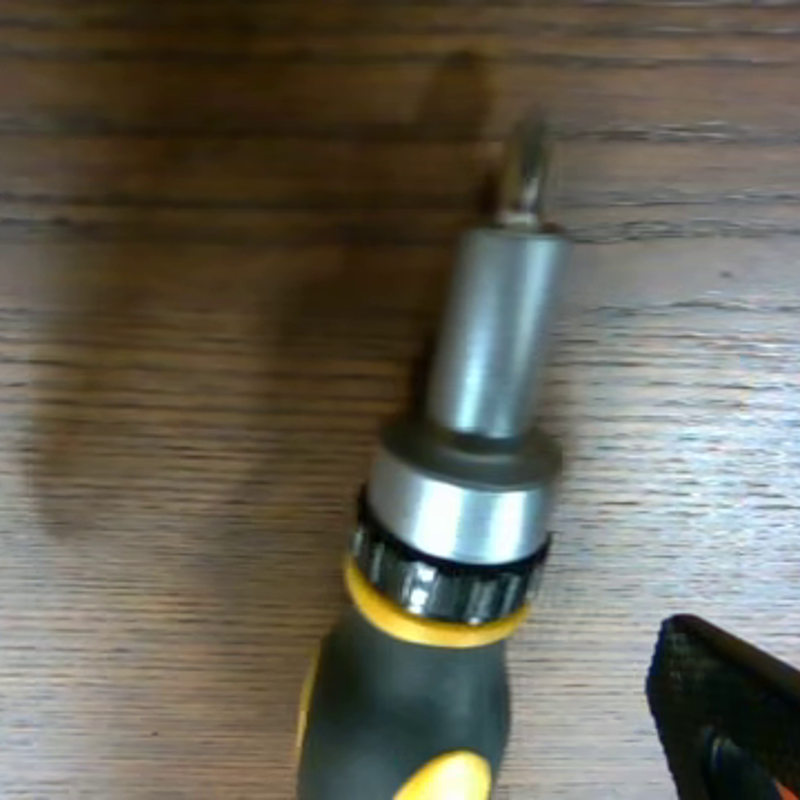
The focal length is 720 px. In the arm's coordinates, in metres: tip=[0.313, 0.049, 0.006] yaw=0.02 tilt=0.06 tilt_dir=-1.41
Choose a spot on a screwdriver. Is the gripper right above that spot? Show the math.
Screwdriver: at (405, 712)
Going straight down, the gripper lands at: (308, 556)
Offset right in the picture ~ 0.013 m
Offset up in the picture ~ -0.004 m
Picture right, in the arm's axes = (cos(yaw), sin(yaw)) = (cos(0.02), sin(0.02)) = (1.000, 0.020)
Picture up, in the arm's axes = (-sin(yaw), cos(yaw)) = (-0.020, 1.000)
Move = offset right * picture right + offset up * picture up = 0.013 * (1.000, 0.020) + (-0.004) * (-0.020, 1.000) = (0.013, -0.004) m
Target = tip + move = (0.313, 0.049) + (0.013, -0.004) = (0.326, 0.045) m
Length of the move = sqrt(0.013**2 + (-0.004)**2) = 0.014 m
Lined up (within 0.02 m)? 0.014 < 0.02, so yes
